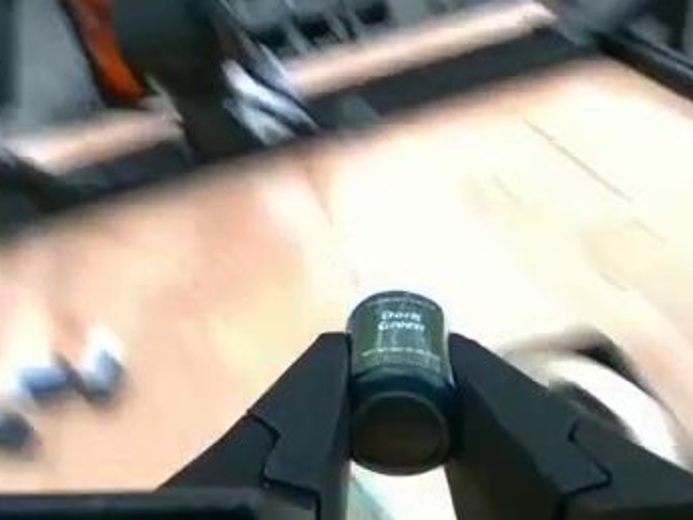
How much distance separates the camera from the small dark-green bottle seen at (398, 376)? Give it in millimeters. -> Looks like 88 mm.
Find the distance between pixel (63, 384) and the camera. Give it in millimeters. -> The depth is 363 mm.
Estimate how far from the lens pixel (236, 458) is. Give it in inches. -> 2.5 in.
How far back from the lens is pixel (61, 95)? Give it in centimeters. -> 258.7 cm from the camera.
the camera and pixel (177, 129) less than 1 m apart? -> Yes
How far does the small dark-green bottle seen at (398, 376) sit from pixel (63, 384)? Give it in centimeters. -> Looks like 32.7 cm.
